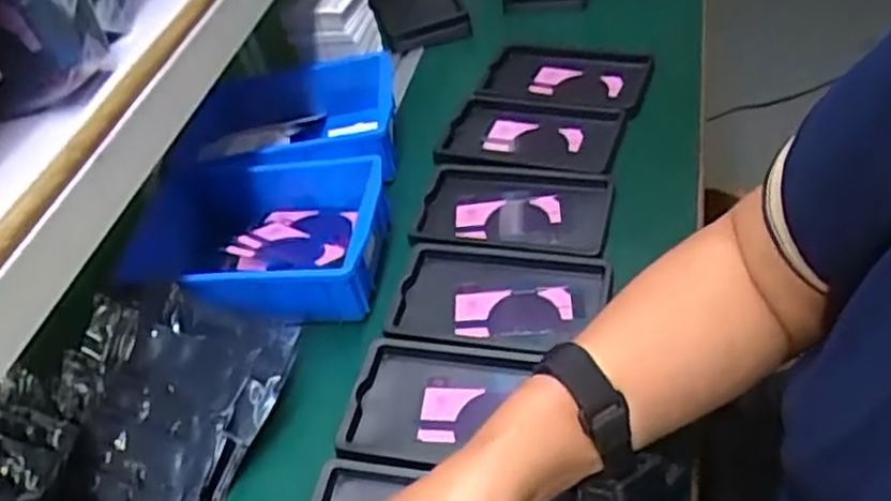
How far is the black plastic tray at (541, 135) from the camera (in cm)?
72.7
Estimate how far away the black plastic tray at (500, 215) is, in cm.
65.7
